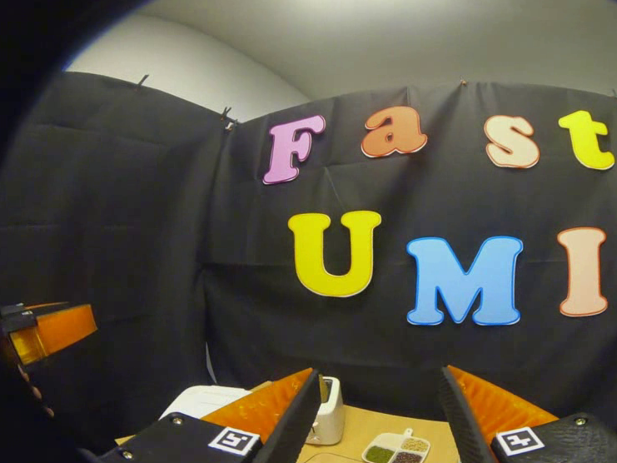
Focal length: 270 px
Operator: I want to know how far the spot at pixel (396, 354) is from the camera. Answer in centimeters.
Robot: around 71.7 cm
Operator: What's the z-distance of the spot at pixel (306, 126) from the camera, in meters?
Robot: around 1.018 m
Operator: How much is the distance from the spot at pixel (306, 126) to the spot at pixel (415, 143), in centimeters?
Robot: around 45.9 cm
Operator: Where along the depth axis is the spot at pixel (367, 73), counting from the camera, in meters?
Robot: around 2.319 m
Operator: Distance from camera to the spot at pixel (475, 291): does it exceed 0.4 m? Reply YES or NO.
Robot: YES
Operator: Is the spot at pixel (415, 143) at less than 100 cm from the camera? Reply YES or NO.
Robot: YES
